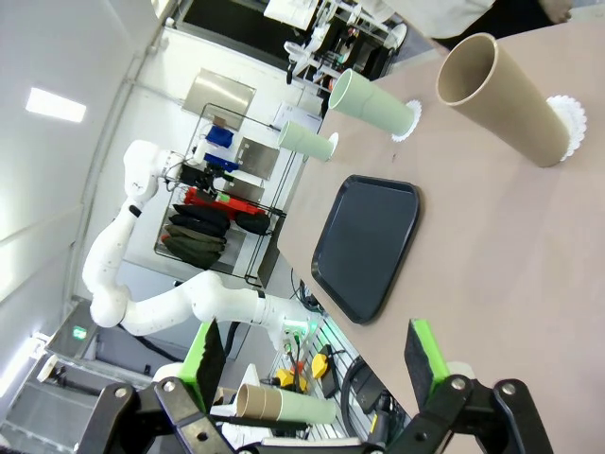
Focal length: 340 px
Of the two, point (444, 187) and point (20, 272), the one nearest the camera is point (444, 187).
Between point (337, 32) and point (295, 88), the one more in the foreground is point (337, 32).
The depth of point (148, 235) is 4.13 m.
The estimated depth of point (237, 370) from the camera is 4.18 m.
